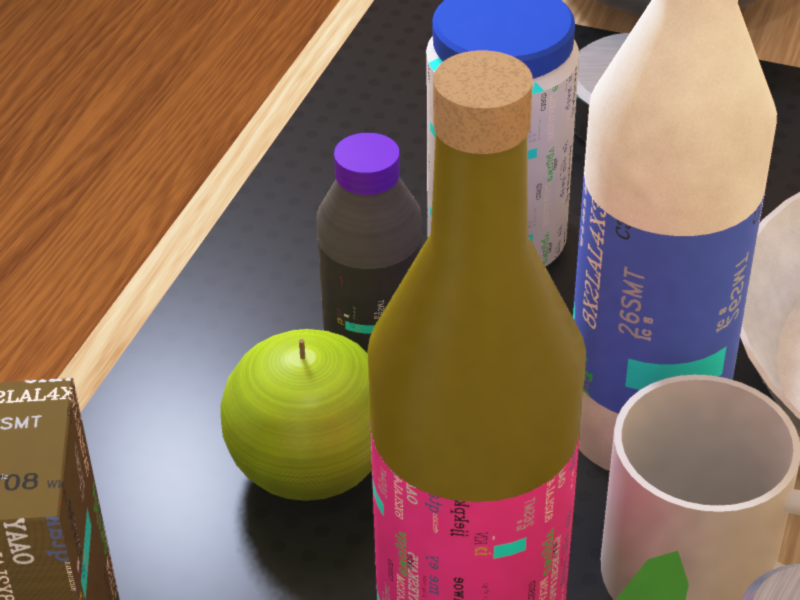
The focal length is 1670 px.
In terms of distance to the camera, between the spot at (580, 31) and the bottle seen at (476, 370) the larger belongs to the spot at (580, 31).
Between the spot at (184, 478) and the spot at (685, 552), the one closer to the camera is the spot at (685, 552).
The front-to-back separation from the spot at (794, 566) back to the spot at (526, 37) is nine inches.
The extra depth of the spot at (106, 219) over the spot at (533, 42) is forty-six inches.
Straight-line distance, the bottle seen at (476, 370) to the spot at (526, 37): twelve inches.
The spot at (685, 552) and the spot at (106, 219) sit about fifty-five inches from each other.
